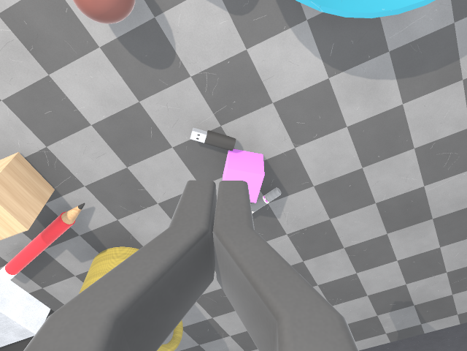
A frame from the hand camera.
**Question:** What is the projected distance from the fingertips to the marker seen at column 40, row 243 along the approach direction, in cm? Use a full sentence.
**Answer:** To be level with the marker seen at column 40, row 243, the gripper must still advance 16.7cm.

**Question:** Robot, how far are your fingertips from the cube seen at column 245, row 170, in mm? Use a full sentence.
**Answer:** Right now, the cube seen at column 245, row 170 is 189mm from the gripper tips.

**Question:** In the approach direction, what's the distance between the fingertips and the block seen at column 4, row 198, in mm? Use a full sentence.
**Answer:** Projected onto the approach axis, the distance from the fingertips to the block seen at column 4, row 198 comes to 137mm.

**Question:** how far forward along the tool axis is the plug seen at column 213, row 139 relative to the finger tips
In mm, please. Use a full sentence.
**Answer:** Ignoring sideways offset, the plug seen at column 213, row 139 is ahead of the fingertips along the approach axis by 177mm.

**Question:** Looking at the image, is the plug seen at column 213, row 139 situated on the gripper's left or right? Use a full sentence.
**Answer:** Relative to the gripper, the plug seen at column 213, row 139 is on the left.

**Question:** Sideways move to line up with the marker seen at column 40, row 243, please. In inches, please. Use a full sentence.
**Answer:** The lateral shift required before the jaws line up with the marker seen at column 40, row 243 is 7.8in left.

